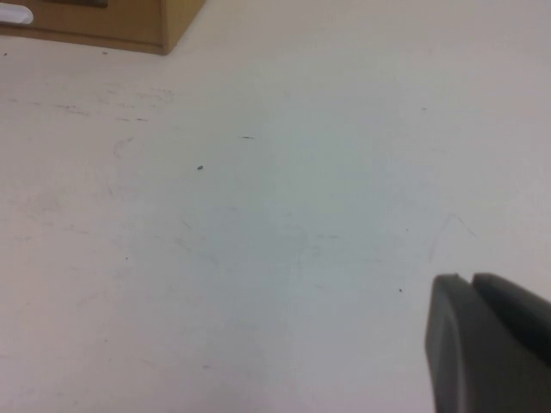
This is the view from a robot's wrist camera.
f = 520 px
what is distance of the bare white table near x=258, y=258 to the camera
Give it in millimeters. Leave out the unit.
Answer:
290
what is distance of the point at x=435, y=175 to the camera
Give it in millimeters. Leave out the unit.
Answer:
352
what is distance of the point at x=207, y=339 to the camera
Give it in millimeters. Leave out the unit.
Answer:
251
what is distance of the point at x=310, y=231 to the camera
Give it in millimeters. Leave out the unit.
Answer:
308
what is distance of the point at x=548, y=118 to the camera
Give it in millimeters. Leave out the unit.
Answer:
410
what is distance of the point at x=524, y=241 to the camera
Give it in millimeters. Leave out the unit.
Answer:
309
